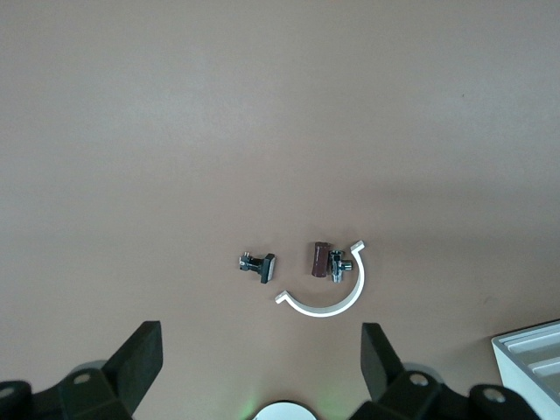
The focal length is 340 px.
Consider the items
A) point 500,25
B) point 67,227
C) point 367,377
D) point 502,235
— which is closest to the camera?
point 367,377

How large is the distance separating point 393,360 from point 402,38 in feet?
1.913

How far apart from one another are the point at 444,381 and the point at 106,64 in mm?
890

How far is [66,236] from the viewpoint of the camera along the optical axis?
2.195 feet

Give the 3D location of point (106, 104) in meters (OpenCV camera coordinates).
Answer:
(-0.321, -0.198, 0.612)

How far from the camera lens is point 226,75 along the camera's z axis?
1.936 feet

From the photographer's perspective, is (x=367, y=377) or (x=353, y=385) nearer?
(x=367, y=377)

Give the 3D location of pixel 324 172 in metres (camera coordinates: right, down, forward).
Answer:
(0.075, -0.074, 0.615)

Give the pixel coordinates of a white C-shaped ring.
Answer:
[337,302]

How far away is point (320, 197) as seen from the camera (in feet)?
2.048

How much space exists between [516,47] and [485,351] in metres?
0.560

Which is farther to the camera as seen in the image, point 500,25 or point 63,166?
point 63,166

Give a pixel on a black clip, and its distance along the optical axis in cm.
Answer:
(260, 265), 64.0 cm

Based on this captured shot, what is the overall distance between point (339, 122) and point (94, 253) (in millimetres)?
538

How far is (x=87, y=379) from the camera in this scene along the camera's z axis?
104mm

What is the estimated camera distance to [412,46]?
22.17 inches

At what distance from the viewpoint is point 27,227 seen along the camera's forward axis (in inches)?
26.36

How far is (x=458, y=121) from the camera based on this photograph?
0.584 metres

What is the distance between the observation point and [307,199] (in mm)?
627
